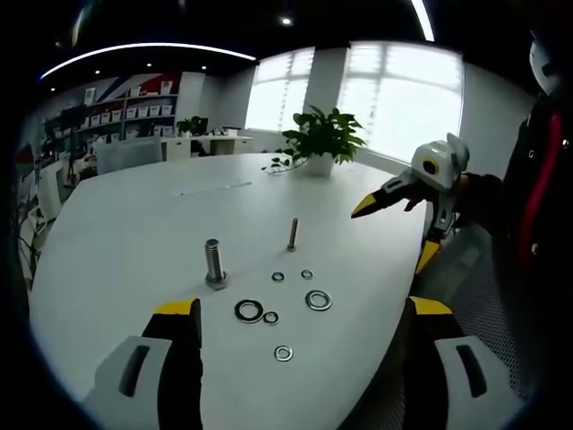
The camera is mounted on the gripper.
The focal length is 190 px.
distant one of the large bolt near <213, 263>, the spot at pixel <308, 293>	The spot at pixel <308, 293>
the spot at pixel <134, 227> distance to camera	292 mm
distance from camera to the large washer near <250, 310>	209 mm
distant one of the spot at pixel <232, 310>, the spot at pixel <281, 358>	The spot at pixel <232, 310>
viewer distance to the spot at pixel <224, 141>	3235 mm
the spot at pixel <303, 382> depth from viewpoint	136 mm
the spot at pixel <447, 165> observed depth	181 mm
